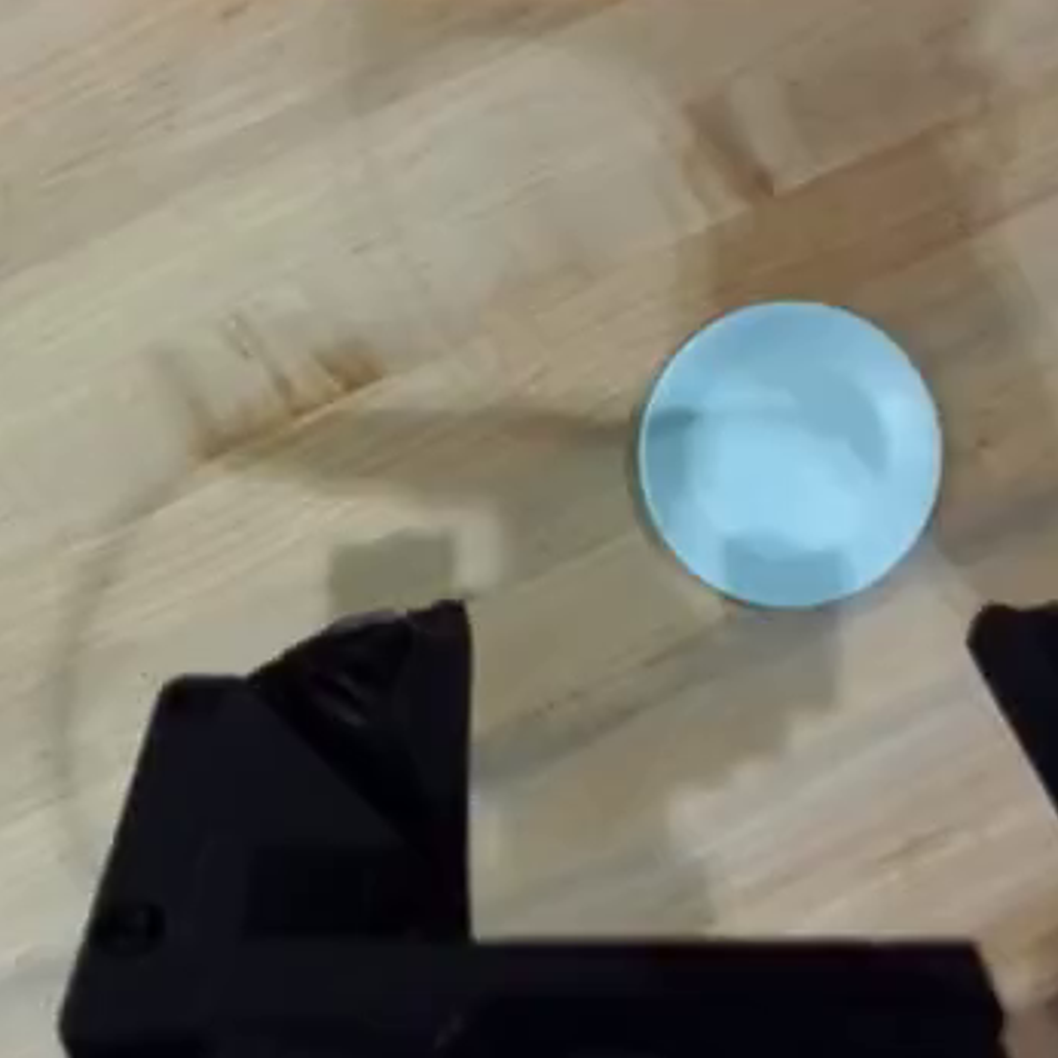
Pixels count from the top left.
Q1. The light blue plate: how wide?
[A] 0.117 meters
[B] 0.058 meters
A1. [A]

